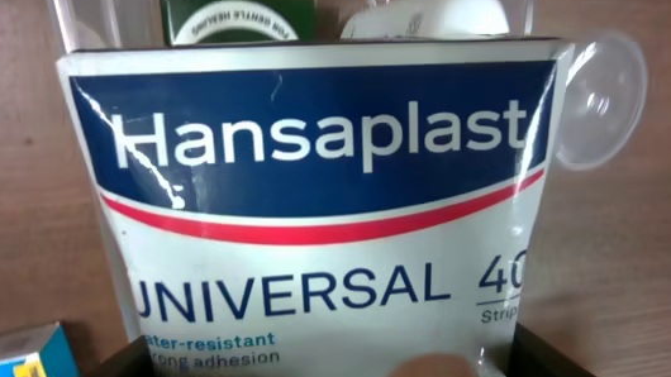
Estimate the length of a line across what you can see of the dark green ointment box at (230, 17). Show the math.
True size ≈ 6.1 cm
Opposite edges: (163, 17), (314, 17)
Size in the image = 314 − 163 = 151 px
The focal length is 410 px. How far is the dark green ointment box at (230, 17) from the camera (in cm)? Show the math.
Distance = focal length × true size ÷ size in the image = 410 × 6.1 ÷ 151 = 16.6 cm
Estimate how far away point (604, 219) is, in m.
0.296
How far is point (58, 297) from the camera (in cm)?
21.5
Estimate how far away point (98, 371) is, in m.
0.066
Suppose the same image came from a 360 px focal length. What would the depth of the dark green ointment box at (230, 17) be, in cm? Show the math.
Distance = focal length × true size ÷ size in the image = 360 × 6.1 ÷ 151 = 14.5 cm
